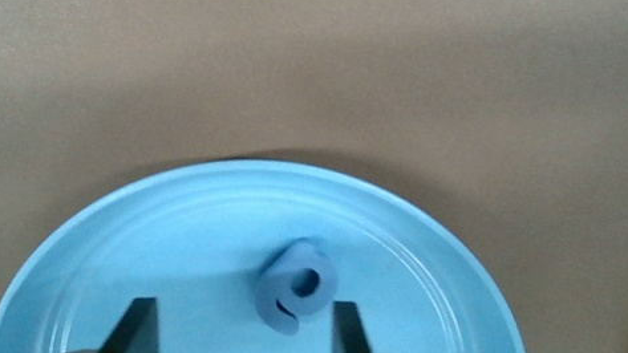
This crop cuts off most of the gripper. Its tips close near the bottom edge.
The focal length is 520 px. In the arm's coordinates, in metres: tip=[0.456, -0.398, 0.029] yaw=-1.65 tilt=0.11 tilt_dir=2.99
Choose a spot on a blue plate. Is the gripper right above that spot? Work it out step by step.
Blue plate: at (185, 236)
Spot straight below the gripper: (249, 294)
Error right in the image ≈ -0.022 m
Error up in the image ≈ 0.024 m
Image right, in the arm's axes = (cos(yaw), sin(yaw)) = (cos(-1.65), sin(-1.65)) = (-0.079, -0.997)
Image up, in the arm's axes = (-sin(yaw), cos(yaw)) = (0.997, -0.079)
Move = error right × image right + error up × image up = -0.022 × (-0.079, -0.997) + 0.024 × (0.997, -0.079) = (0.026, 0.020) m
New position = tip + move = (0.456, -0.398) + (0.026, 0.020) = (0.482, -0.378) m
Distance to move = √(0.026² + 0.020²) = 0.033 m
Lined up (within 0.02 m)? 0.033 ≥ 0.02, so no
